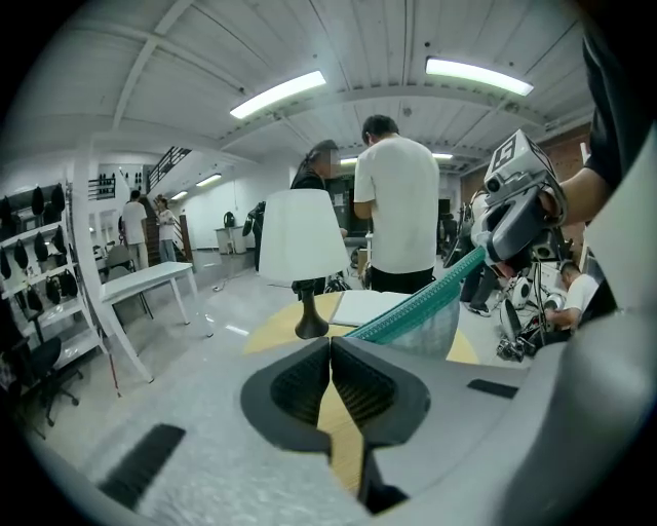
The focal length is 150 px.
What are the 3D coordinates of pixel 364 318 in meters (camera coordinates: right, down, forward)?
(0.110, 0.178, 0.452)

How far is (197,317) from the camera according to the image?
5.162 ft

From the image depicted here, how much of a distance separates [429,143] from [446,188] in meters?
2.054

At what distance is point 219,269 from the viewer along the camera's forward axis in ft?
9.575

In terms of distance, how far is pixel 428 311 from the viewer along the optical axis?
0.390 ft

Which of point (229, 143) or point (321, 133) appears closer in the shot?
point (229, 143)

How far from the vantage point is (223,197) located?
13.661ft

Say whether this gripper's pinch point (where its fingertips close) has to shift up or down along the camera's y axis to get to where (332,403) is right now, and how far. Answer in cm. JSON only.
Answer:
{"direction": "down", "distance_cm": 20.8}

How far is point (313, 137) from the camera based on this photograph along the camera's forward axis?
9.734ft

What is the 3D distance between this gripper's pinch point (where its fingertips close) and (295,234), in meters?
0.199

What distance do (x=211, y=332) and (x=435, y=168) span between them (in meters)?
2.290

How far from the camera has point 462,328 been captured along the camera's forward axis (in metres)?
1.270

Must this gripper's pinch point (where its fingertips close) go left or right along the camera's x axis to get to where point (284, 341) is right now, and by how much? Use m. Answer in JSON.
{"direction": "left", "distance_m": 0.127}

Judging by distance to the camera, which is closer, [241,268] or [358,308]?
[358,308]

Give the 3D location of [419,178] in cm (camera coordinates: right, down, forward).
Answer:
(42.4, -39.0, 61.8)

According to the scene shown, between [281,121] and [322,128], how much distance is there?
1.062 m

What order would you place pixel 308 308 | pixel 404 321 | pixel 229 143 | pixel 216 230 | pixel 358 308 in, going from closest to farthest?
pixel 404 321, pixel 308 308, pixel 358 308, pixel 229 143, pixel 216 230

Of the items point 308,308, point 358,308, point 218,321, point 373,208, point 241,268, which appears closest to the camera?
point 308,308

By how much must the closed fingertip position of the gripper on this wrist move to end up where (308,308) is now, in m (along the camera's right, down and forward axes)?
(-0.063, 0.074, 0.291)

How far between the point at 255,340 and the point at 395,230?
0.720 metres

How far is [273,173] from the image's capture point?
356.6 centimetres

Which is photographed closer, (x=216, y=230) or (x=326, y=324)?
(x=326, y=324)

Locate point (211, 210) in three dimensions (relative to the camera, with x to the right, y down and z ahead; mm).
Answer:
(-3991, -1739, 4407)

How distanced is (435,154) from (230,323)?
5.034 meters

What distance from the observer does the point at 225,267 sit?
3.045 metres

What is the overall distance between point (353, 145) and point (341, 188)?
6.013 feet

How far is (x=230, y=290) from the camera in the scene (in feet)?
7.893
